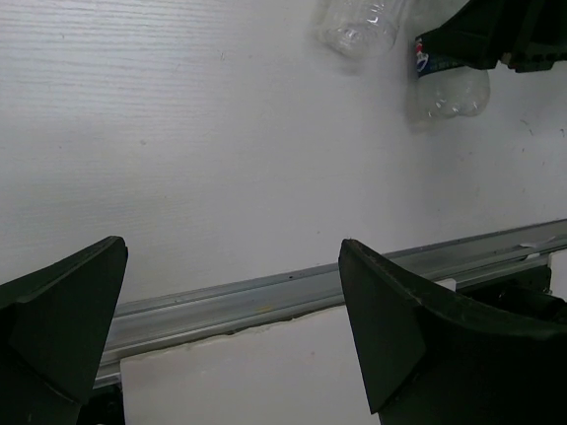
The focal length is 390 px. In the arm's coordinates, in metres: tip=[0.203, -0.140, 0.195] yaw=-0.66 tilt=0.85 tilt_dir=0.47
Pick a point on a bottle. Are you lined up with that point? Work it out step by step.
Bottle: at (362, 21)
Spot straight below the gripper: (139, 194)
Offset right in the picture ≈ 0.178 m
Offset up in the picture ≈ 0.144 m
Picture right, in the arm's axes = (cos(yaw), sin(yaw)) = (cos(-0.66), sin(-0.66)) = (0.790, -0.613)
Picture up, in the arm's axes = (-sin(yaw), cos(yaw)) = (0.613, 0.790)
Move = offset right × picture right + offset up × picture up = 0.178 × (0.790, -0.613) + 0.144 × (0.613, 0.790) = (0.229, 0.005) m
Target = tip + move = (0.203, -0.140) + (0.229, 0.005) = (0.432, -0.135) m
Length of the move = √(0.229² + 0.005²) = 0.229 m
Lined up (within 0.02 m)? 0.229 ≥ 0.02, so no
